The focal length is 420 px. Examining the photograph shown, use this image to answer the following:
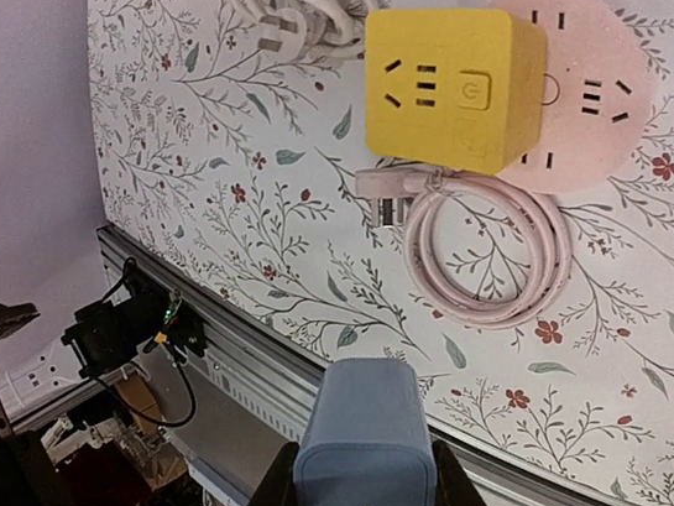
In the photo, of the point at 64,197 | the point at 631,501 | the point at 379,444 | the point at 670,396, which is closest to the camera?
the point at 379,444

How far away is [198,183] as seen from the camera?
0.408 meters

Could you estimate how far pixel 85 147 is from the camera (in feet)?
1.936

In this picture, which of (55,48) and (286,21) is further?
(55,48)

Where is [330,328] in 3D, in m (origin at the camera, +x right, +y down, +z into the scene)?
(-0.006, 0.065, 0.363)

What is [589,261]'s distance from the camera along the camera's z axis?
0.681ft

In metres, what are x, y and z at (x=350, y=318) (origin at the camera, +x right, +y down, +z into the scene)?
(0.011, 0.053, 0.342)

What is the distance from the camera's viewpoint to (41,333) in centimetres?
61.7

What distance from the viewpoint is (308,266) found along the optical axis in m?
0.350

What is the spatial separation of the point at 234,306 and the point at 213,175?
14.7cm

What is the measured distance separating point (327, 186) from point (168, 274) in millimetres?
313

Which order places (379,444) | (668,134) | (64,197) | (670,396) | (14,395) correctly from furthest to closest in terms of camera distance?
(64,197), (14,395), (670,396), (668,134), (379,444)

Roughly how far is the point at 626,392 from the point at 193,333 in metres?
0.480

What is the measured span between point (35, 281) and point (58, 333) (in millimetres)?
114

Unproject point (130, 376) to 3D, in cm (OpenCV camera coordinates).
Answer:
(-43.7, 26.1, 79.7)

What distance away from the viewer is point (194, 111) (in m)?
0.373

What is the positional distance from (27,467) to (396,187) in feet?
0.831

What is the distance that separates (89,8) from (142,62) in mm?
188

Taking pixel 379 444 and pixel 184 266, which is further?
pixel 184 266

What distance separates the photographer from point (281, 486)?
0.074 meters

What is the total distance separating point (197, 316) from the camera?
513mm

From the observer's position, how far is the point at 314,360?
39.6cm

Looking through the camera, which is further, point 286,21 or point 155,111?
point 155,111
